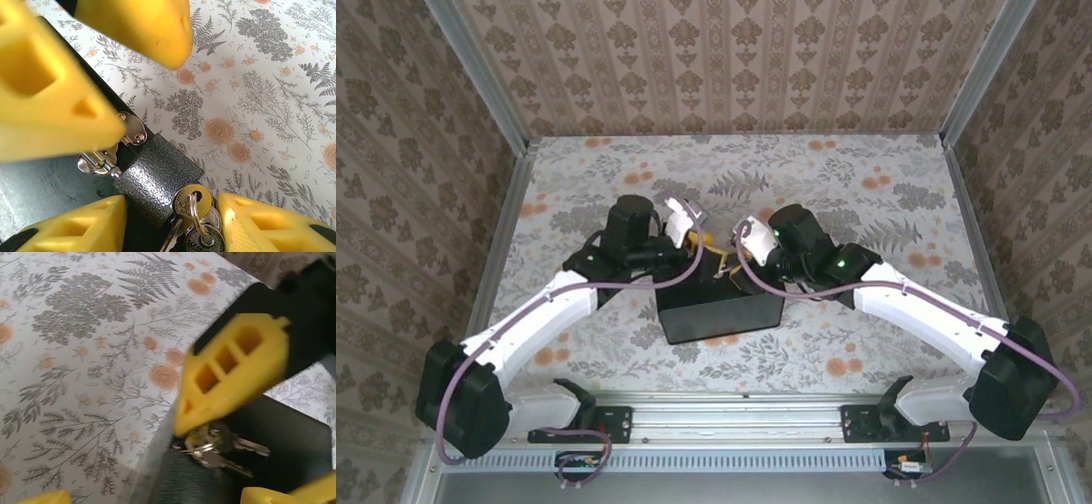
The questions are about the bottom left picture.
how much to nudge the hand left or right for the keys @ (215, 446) 2.6 cm right
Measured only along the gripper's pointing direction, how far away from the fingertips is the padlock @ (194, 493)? Approximately 2.2 cm
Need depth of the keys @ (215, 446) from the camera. Approximately 13.9 cm
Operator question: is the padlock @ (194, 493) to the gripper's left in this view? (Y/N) N
